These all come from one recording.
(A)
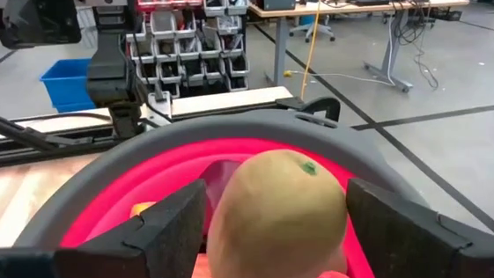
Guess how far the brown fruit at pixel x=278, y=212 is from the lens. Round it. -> 0.1m.
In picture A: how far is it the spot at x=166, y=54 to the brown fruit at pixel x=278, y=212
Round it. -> 2.3m.
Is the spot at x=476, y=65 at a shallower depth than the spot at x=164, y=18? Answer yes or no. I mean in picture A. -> No.
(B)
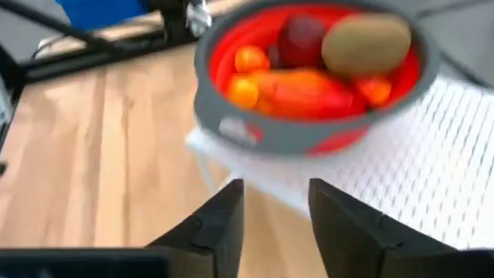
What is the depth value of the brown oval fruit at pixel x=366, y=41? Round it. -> 0.2m.
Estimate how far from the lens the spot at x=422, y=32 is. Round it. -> 0.2m.
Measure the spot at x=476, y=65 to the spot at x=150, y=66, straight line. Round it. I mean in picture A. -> 3.6m.
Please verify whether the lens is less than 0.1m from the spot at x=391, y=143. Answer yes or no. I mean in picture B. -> No.
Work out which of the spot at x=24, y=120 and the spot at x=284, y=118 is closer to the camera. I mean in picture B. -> The spot at x=284, y=118.
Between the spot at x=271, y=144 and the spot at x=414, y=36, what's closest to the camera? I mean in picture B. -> The spot at x=271, y=144.
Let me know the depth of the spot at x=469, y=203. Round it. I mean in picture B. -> 0.2m.
